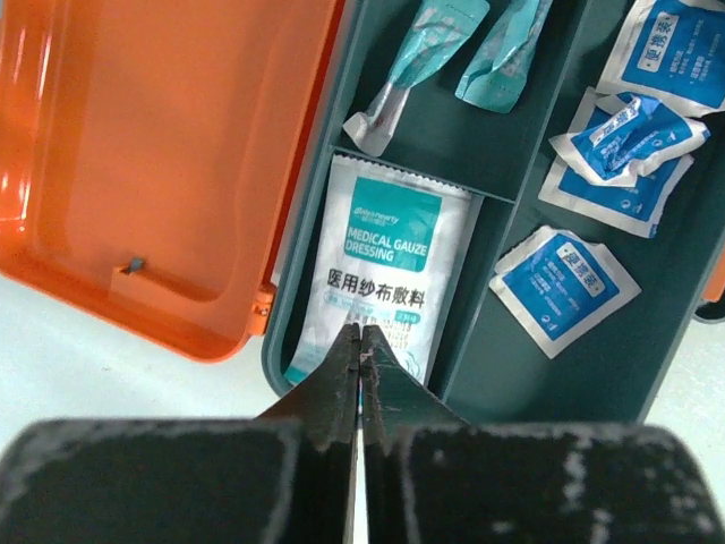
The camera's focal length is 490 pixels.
Who's farther from the camera here, the point at (606, 197) or the lid at pixel (144, 149)?
The lid at pixel (144, 149), I'd say.
Work out how far the point at (254, 215) is from the camera's viewpoint.
It's roughly 211 mm from the lens.
Checking: how far is the point at (521, 358) from my camera right now?
That's 219 mm.
